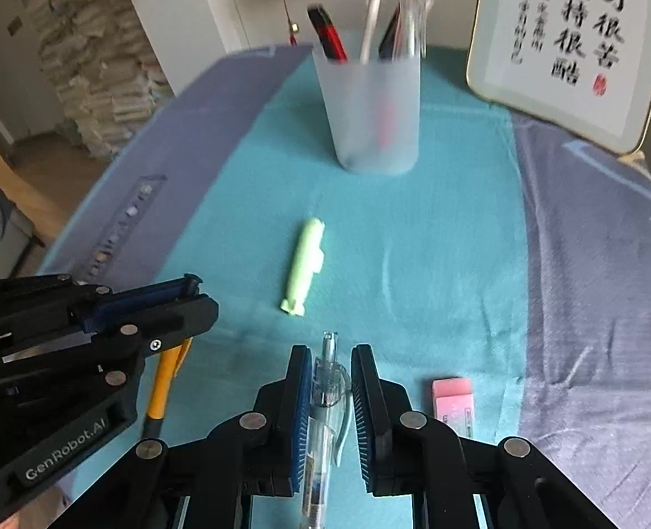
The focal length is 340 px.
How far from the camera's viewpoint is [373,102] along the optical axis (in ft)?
0.641

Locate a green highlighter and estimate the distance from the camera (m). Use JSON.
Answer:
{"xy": [304, 265], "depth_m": 0.206}

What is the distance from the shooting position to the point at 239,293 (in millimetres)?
213

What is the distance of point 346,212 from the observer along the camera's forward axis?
234 mm

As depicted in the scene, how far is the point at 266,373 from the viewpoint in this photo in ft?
0.592

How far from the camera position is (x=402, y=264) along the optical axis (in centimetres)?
20.4

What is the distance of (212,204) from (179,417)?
6.50 inches

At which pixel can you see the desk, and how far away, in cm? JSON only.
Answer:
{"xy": [449, 271], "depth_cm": 19.5}

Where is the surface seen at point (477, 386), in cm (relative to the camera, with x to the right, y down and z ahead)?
(7.8, 6.2, 15.5)

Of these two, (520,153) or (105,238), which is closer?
(520,153)

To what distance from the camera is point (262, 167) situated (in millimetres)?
278

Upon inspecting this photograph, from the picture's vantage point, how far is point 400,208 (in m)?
0.229

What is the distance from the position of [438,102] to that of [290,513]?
0.344 meters

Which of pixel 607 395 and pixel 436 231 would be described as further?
pixel 436 231

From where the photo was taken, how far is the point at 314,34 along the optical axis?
596 mm

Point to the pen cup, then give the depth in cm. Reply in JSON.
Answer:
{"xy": [370, 116], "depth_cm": 20.6}

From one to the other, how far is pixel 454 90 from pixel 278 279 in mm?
264

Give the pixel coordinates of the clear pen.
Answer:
[320, 435]

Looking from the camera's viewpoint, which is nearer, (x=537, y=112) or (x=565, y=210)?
(x=565, y=210)

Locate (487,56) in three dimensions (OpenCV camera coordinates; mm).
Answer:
(156, -202, 260)

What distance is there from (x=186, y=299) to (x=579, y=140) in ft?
1.107
